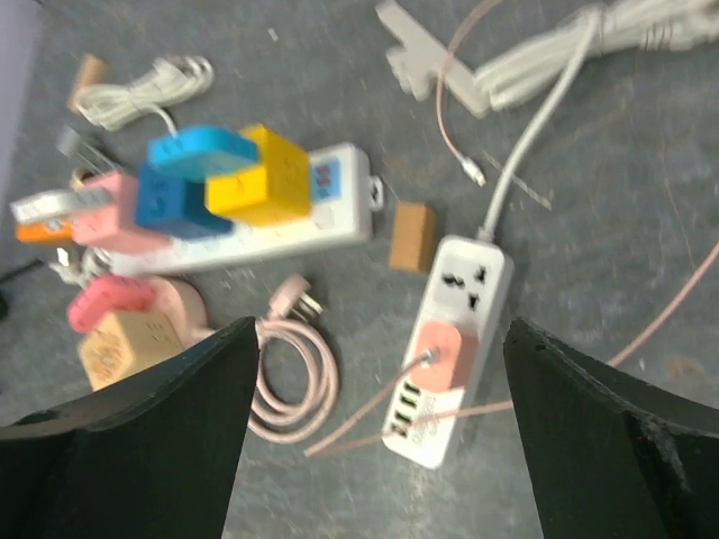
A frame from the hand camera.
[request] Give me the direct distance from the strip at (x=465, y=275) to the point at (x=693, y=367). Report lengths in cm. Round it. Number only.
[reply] 15
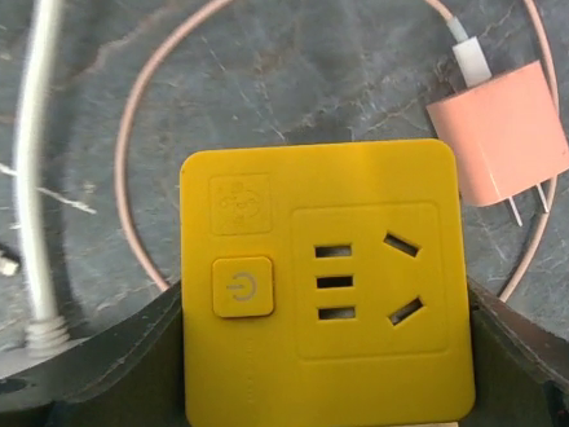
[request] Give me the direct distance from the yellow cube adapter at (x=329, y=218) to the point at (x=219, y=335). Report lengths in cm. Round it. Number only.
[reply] 3
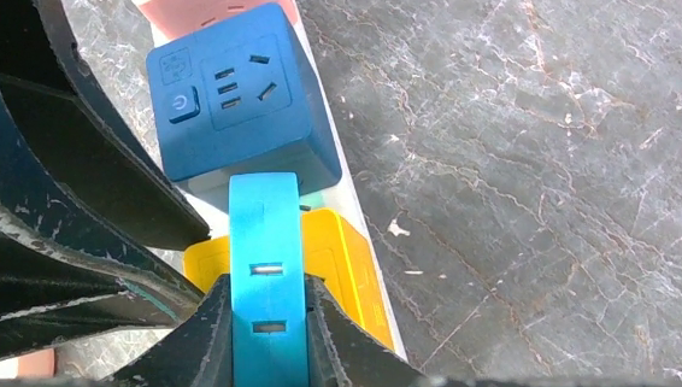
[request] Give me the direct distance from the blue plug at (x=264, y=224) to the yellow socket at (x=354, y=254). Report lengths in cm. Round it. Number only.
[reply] 7
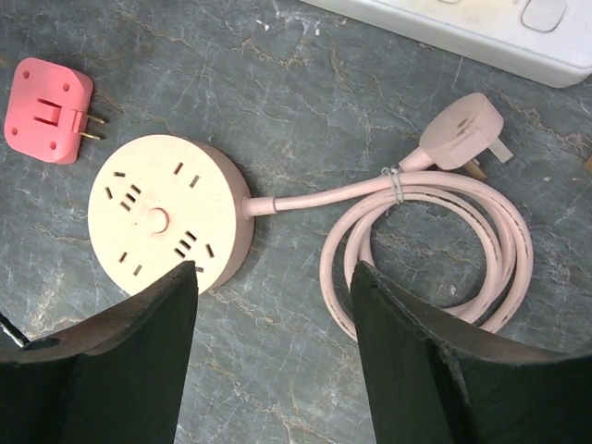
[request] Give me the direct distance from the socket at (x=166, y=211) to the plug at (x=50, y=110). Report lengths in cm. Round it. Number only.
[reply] 12
